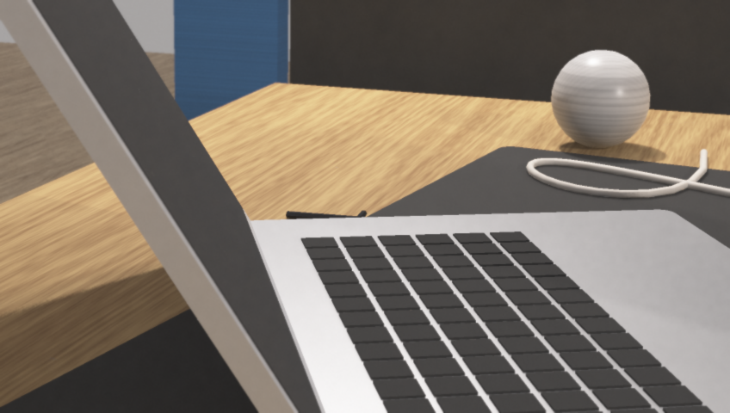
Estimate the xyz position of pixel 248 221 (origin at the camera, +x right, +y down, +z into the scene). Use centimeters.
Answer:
(-5.8, 0.7, 70.2)

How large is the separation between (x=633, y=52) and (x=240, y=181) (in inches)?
18.05

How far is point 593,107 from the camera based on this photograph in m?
0.939

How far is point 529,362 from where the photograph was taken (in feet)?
1.741

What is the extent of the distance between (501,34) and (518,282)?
24.22 inches

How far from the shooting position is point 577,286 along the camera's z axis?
624 millimetres

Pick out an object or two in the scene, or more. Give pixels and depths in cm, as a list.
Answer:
- hex key (303,215): 77.3 cm

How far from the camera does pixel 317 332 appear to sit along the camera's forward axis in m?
0.561

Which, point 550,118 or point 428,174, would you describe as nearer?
point 428,174

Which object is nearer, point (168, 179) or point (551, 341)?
point (168, 179)

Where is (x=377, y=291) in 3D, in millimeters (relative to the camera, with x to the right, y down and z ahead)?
(5, 37, 611)

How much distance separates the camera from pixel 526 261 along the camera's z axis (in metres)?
0.660

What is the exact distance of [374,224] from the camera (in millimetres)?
722

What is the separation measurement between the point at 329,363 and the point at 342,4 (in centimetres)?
75.7

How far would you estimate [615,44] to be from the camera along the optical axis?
1188mm

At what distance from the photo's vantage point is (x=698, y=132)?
40.85 inches

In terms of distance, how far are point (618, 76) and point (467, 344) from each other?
17.14 inches

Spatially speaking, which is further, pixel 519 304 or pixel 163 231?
pixel 519 304
